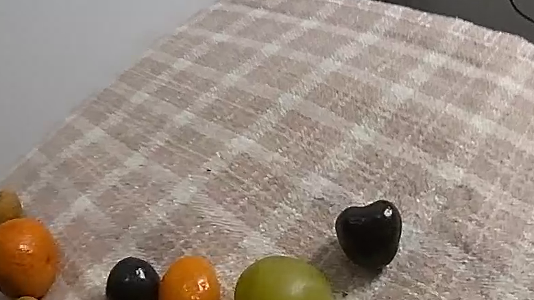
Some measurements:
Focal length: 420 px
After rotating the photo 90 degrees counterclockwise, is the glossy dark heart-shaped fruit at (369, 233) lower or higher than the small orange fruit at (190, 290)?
higher

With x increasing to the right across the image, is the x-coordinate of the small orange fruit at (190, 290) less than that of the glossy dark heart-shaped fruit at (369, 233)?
yes

